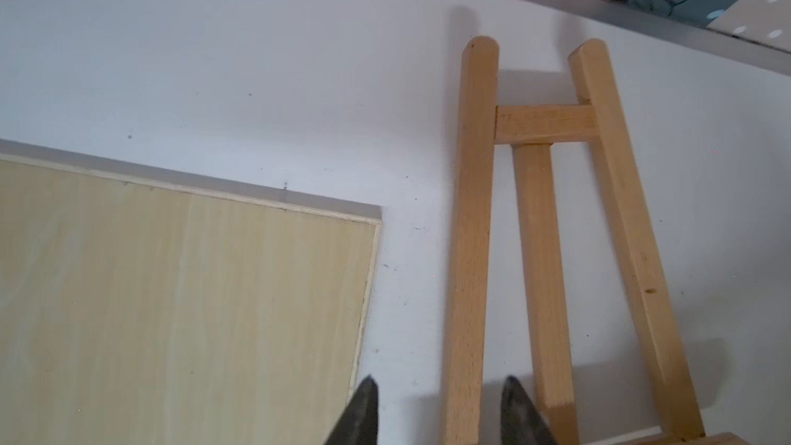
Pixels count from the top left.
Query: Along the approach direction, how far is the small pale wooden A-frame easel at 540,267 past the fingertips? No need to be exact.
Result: 11 centimeters.
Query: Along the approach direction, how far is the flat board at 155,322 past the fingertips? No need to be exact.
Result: 7 centimeters.
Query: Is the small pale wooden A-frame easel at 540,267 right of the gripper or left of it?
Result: Right.
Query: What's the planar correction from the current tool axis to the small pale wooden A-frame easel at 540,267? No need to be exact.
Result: Right: 6 centimeters, down: 4 centimeters.
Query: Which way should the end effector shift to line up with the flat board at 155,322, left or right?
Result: Left.
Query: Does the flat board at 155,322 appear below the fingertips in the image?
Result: No.
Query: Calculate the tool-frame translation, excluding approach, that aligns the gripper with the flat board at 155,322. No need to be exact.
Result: Left: 14 centimeters, down: 5 centimeters.
